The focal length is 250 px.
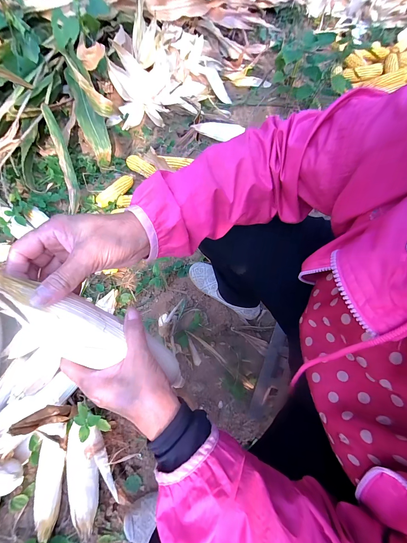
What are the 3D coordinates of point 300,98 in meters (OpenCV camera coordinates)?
(0.421, -0.750, 1.110)

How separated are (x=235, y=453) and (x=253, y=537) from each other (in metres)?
0.055

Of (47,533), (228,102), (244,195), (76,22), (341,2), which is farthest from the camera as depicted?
(341,2)

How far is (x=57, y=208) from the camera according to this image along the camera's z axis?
85.5 cm

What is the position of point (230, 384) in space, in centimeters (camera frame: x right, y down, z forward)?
(6.7, 28.9, 62.4)

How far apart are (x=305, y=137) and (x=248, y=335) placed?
20.99 inches

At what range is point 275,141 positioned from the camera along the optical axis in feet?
0.924

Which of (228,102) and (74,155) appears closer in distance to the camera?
(74,155)

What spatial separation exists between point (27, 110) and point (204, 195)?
1.011 meters

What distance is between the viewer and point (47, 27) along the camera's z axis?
102.7cm

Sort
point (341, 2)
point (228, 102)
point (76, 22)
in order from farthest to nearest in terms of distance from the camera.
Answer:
point (341, 2) > point (228, 102) > point (76, 22)

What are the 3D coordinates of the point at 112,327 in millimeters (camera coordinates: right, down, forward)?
(-95, 58, 250)

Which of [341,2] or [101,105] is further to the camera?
[341,2]

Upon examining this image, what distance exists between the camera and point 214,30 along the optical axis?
1248 millimetres

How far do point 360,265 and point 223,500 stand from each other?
0.697 ft

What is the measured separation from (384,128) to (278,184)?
4.44 inches

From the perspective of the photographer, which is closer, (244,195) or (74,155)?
(244,195)

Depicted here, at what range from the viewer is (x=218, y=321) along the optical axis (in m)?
0.711

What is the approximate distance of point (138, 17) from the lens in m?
1.035

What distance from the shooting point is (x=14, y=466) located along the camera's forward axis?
1.609 feet

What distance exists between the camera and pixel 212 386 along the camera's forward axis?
64.4 centimetres

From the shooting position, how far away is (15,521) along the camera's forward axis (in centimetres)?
50.4

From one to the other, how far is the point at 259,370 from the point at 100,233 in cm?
56.4
